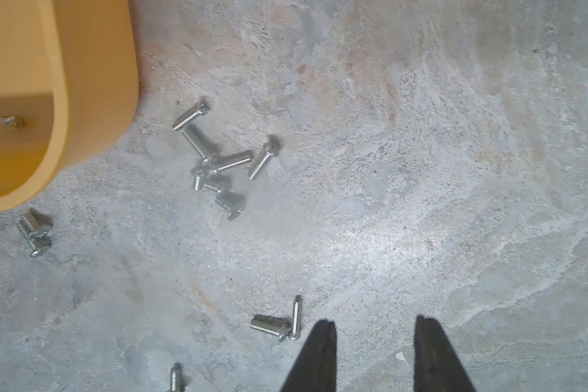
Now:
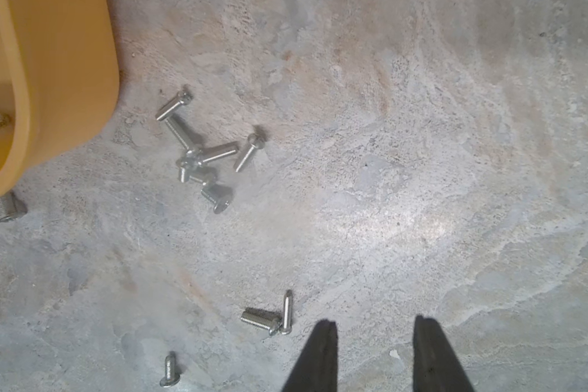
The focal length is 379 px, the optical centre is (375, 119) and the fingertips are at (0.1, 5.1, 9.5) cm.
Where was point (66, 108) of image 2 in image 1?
[95, 116]
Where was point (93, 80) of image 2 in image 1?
[116, 90]
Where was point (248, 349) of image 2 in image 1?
[256, 357]
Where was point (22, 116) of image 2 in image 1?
[60, 121]
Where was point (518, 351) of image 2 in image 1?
[518, 348]
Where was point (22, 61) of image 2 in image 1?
[64, 69]
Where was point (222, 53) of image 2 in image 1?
[240, 66]
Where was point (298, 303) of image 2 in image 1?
[307, 308]
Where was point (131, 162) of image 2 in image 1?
[145, 171]
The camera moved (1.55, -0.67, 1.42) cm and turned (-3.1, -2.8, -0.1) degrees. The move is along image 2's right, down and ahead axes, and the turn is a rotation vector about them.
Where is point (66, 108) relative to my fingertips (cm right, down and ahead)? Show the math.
Same point in image 1: (95, 116)
Lens distortion: small
Corrected for the turn = (95, 116) rotated by (3.1, 2.8, 0.1) degrees = (122, 95)
Shift in x = 122 - 66 = 56 px
Pixels from centre = 122 - 375 = -253 px
Depth = (focal length * move right - pixels from centre * move ahead) / shift = (379 * 1.55 - (-253) * 1.42) / 56 = (587.45 - (-359.26)) / 56 = 946.71 / 56 = 16.9 cm
Right of the camera = (x - centre x) * depth / focal length = (66 - 375) * 16.9 / 379 = -13.8 cm
Down from the camera = (y - centre y) * depth / focal length = (108 - 119) * 16.9 / 379 = -0.5 cm
Offset = (right, down, depth) - fingertips = (-13.8, -0.5, 16.9) - (0.1, 5.1, 9.5) = (-13.9, -5.6, 7.4) cm
Is that point where the fingertips would close? no
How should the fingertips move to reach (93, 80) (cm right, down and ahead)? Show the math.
Same point in image 1: (116, 90)
Lens distortion: small
Corrected for the turn = (116, 90) rotated by (3.1, 2.8, 0.1) degrees = (141, 70)
Shift in x = 141 - 93 = 48 px
Pixels from centre = 141 - 375 = -234 px
Depth = (focal length * move right - pixels from centre * move ahead) / shift = (379 * 1.55 - (-234) * 1.42) / 48 = (587.45 - (-332.28)) / 48 = 919.73 / 48 = 19.2 cm
Right of the camera = (x - centre x) * depth / focal length = (93 - 375) * 19.2 / 379 = -14.3 cm
Down from the camera = (y - centre y) * depth / focal length = (80 - 119) * 19.2 / 379 = -2.0 cm
Offset = (right, down, depth) - fingertips = (-14.3, -2.0, 19.2) - (0.1, 5.1, 9.5) = (-14.4, -7.1, 9.7) cm
Is that point where the fingertips would close? no
